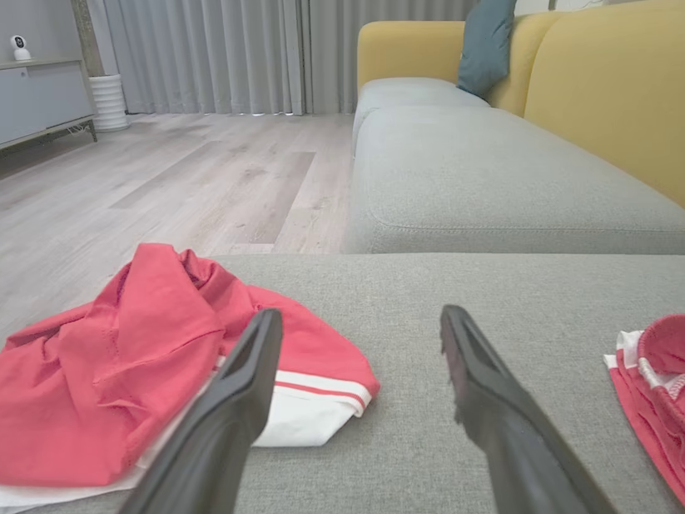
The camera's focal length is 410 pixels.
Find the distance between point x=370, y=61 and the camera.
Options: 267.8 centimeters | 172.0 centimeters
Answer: 267.8 centimeters
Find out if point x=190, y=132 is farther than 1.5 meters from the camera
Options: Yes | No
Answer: Yes
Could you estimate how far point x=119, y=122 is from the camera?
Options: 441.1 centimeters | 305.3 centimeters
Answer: 305.3 centimeters
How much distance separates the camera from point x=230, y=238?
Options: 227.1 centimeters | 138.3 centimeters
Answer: 138.3 centimeters
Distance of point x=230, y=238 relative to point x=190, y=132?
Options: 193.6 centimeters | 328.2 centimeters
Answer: 193.6 centimeters
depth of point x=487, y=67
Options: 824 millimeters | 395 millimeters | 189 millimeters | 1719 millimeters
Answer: 1719 millimeters
